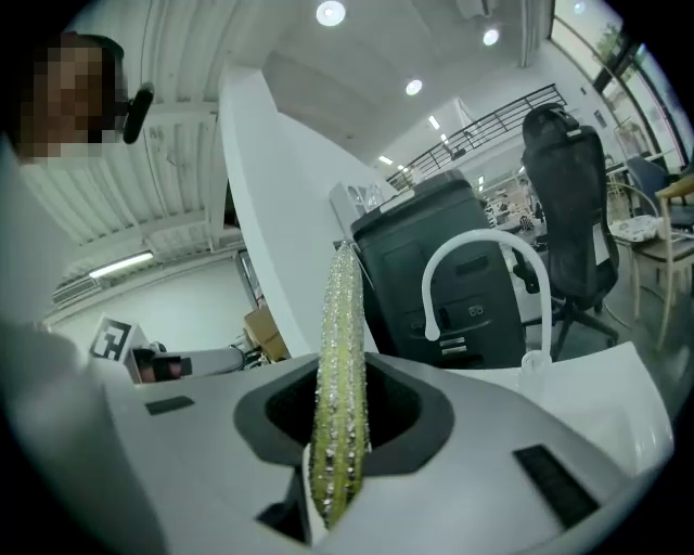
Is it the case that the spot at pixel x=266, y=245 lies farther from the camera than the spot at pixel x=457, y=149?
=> No.
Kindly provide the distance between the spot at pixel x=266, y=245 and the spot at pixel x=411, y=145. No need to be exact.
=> 6.5 meters.
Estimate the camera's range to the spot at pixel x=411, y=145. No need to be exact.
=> 4.6 meters.
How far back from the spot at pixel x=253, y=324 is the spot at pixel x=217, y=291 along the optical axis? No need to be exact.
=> 1.9 meters.
